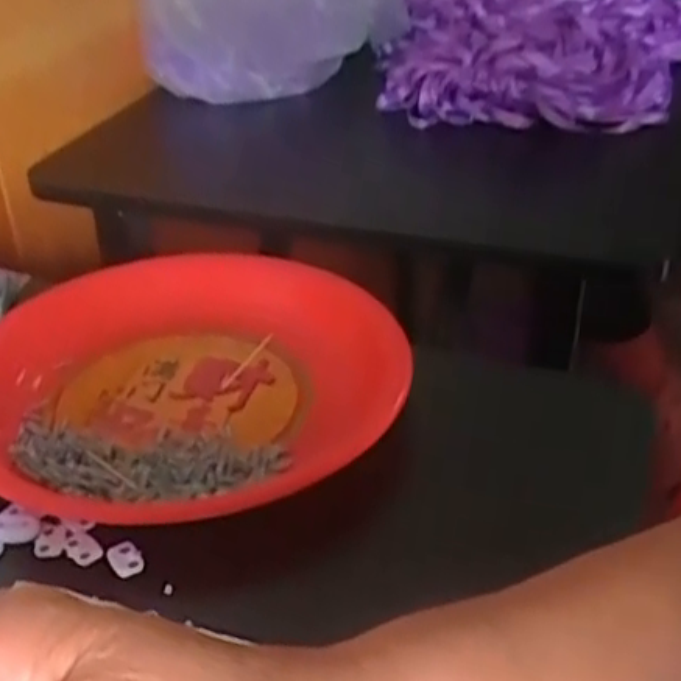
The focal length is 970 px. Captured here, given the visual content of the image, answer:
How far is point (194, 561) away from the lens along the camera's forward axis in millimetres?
407

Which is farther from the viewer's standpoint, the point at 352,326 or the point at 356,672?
the point at 352,326

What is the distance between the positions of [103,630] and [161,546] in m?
0.213

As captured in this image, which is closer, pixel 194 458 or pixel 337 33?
pixel 194 458

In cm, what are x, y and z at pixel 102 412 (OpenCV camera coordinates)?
(-12.3, 3.7, 49.4)

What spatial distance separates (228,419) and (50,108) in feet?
2.029

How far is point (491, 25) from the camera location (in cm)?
87.2

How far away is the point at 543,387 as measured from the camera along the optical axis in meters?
0.520

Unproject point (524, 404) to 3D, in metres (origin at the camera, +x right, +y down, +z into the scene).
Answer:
(0.096, 0.034, 0.514)

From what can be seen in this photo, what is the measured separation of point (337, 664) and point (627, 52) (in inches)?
30.01

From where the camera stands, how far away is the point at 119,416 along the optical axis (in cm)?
49.2

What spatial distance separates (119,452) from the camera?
46.1 cm

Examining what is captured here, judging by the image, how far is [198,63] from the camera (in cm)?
83.0

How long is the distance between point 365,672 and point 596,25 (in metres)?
0.778

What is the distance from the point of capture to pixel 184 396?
0.503 metres

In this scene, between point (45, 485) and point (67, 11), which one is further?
point (67, 11)

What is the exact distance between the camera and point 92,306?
569 millimetres

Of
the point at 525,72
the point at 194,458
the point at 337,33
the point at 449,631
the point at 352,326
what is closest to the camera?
the point at 449,631

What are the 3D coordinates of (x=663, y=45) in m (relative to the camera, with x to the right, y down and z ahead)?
(0.293, -0.268, 0.910)

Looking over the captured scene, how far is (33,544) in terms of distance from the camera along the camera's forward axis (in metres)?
0.417

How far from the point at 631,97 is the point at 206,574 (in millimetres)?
591

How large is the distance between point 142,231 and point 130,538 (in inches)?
15.38

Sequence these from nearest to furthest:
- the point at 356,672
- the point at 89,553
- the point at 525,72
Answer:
the point at 356,672
the point at 89,553
the point at 525,72
